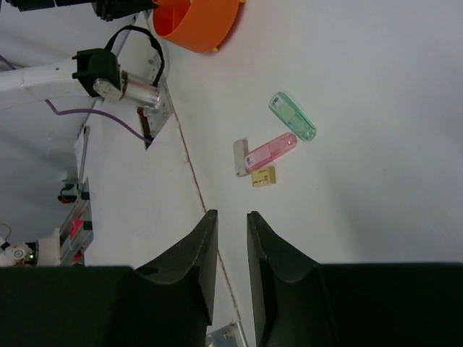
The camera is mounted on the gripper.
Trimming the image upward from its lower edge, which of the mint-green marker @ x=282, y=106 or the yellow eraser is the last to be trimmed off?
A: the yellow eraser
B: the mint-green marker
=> B
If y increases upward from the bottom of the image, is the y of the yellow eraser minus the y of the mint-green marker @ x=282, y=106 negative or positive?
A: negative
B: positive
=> A
